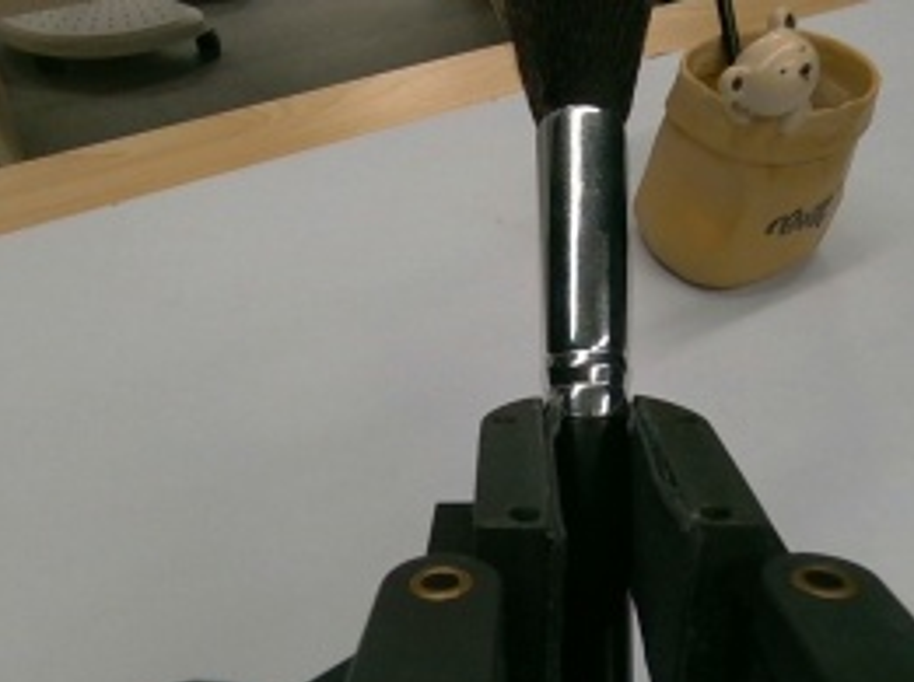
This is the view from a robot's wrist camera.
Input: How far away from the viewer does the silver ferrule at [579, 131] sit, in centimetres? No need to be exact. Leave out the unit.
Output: 9
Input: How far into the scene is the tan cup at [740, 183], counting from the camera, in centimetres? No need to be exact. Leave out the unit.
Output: 28
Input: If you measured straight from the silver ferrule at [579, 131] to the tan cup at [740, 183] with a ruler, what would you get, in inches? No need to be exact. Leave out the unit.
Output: 8
